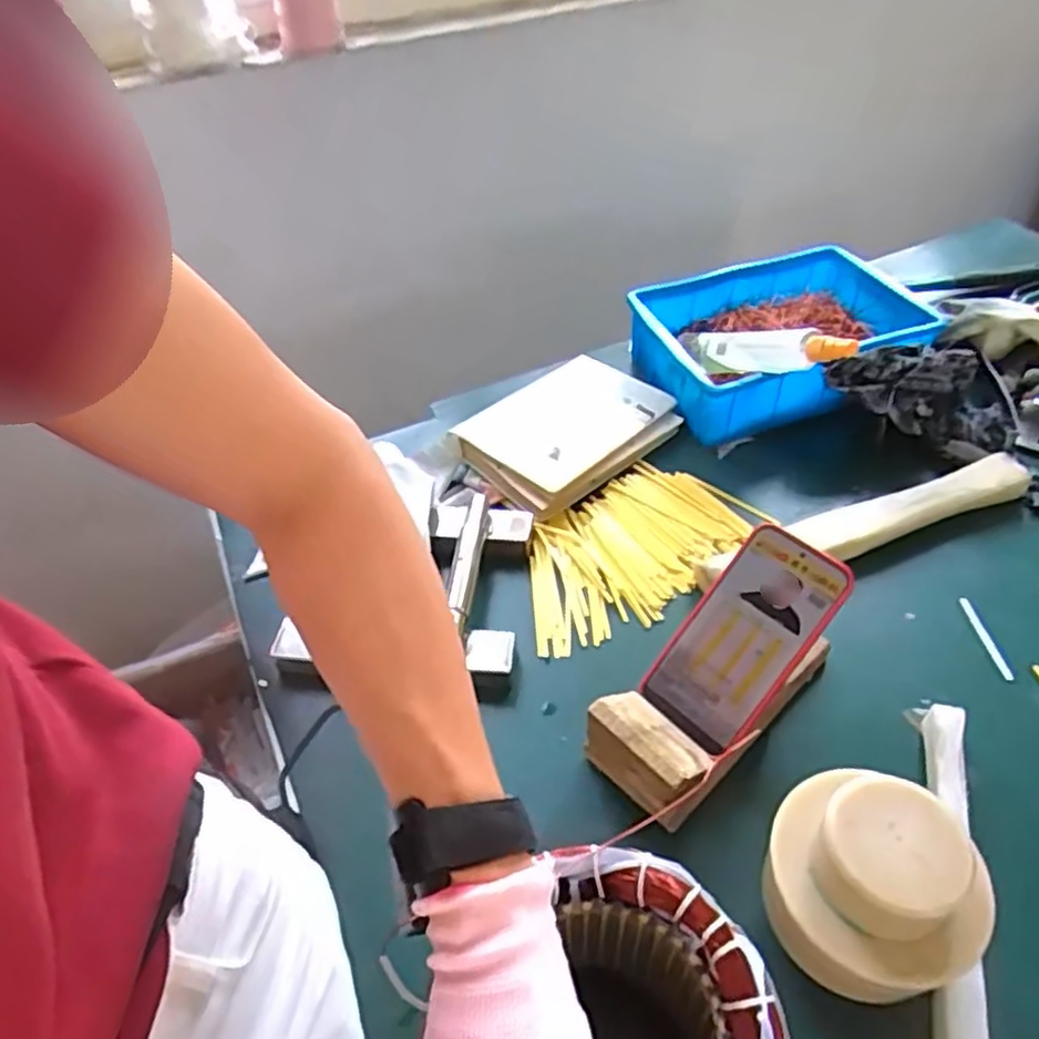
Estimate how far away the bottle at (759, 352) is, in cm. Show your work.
Opposite edges: (687, 352), (859, 344)
True size parallel to the image plane: about 16.8 cm
Apparent size = sqrt((859 - 687)^2 + (352 - 344)^2) = 172 px
Focal length: about 750 px
Distance from the camera = focal length * true size / apparent size = 750 * 16.8 / 172 = 73.3 cm
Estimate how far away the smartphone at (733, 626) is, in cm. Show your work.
Opposite edges: (812, 547), (679, 728)
True size parallel to the image plane: about 16.2 cm
Apparent size = sqrt((812 - 679)^2 + (728 - 547)^2) = 225 px
Distance from the camera = focal length * true size / apparent size = 750 * 16.2 / 225 = 54.0 cm
